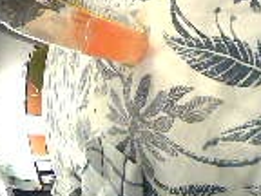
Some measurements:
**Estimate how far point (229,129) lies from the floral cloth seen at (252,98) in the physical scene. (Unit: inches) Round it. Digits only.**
1

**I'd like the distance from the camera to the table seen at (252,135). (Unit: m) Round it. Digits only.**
0.06

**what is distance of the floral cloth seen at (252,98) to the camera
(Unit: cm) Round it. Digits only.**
6

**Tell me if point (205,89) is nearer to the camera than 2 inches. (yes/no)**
no

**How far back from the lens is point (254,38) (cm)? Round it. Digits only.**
5

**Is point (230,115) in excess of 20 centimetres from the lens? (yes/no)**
no

